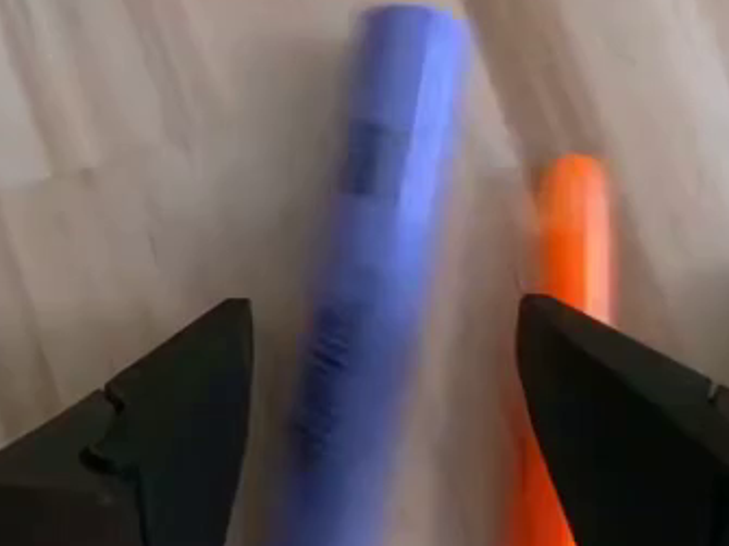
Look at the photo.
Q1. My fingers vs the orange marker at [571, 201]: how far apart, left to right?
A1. 0.031 m right

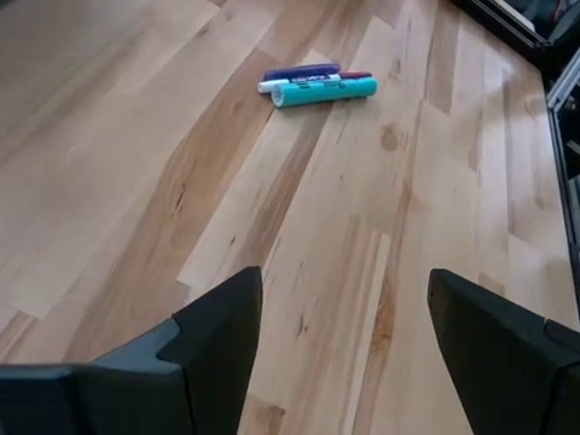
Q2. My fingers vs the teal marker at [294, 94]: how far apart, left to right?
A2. 0.030 m left

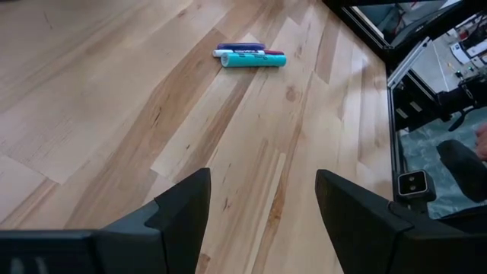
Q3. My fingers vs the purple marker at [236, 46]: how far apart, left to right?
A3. 0.023 m left

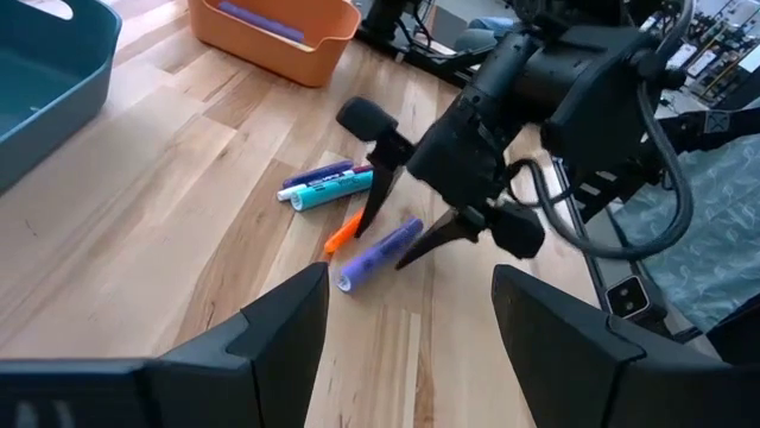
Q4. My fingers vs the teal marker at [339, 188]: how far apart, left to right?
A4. 0.053 m left

